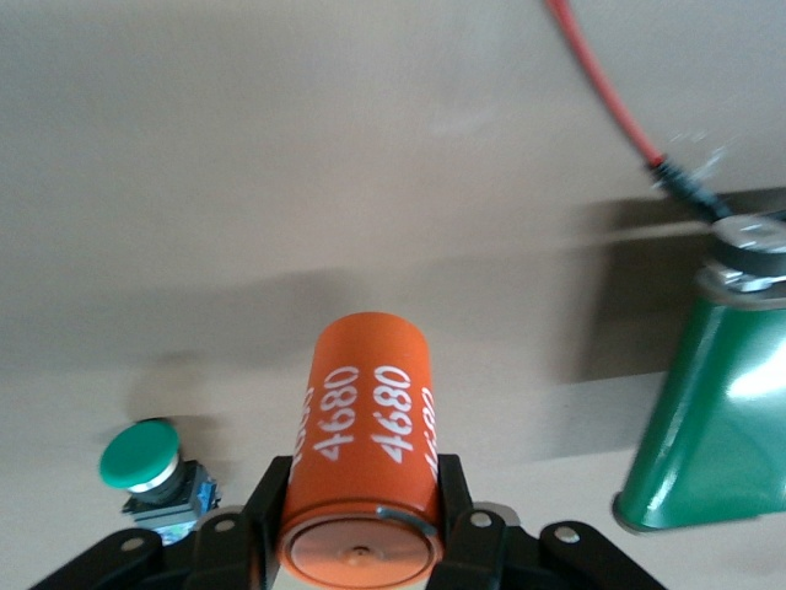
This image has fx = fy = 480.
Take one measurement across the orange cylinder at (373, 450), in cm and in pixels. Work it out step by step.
Actual size ≈ 4.1 cm
Opposite edges: (295, 450), (436, 450)
Size in pixels = 436 - 295 = 141 px
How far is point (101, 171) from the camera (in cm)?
18.5
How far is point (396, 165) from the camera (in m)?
0.201
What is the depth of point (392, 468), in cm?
12.2
